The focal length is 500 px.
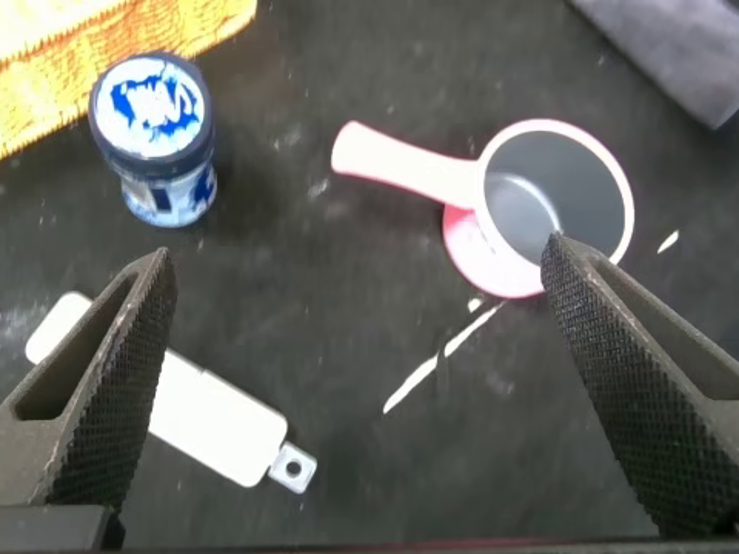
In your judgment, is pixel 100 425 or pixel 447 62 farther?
pixel 447 62

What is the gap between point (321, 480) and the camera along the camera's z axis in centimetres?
24.9

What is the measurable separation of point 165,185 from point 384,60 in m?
0.18

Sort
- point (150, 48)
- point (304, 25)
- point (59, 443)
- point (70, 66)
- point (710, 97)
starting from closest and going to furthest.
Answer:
point (59, 443) → point (70, 66) → point (150, 48) → point (304, 25) → point (710, 97)

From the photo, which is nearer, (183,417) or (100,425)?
(100,425)

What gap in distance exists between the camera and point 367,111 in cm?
30.7

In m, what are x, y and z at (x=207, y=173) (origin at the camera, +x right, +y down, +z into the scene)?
(-0.077, -0.049, 0.229)

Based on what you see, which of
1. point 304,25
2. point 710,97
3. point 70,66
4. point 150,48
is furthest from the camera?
point 710,97

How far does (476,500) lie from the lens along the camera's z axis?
26.9 cm

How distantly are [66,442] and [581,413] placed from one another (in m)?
0.29

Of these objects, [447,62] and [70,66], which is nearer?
[70,66]

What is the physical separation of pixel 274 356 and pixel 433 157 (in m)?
0.13

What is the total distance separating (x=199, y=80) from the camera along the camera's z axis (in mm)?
197

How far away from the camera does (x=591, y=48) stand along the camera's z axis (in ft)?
1.22

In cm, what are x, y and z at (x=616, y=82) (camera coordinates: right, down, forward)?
(17.4, -13.8, 36.9)

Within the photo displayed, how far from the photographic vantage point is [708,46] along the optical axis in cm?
36.9

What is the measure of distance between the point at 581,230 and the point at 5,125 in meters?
0.31

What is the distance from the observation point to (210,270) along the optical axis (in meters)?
0.26

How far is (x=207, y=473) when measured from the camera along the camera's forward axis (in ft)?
0.77

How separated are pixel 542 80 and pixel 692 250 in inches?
5.92

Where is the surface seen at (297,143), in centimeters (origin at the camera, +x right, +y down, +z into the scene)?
(-4.2, -7.8, 28.9)

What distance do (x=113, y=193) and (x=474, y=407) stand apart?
22.8 centimetres

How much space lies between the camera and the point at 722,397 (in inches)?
3.34
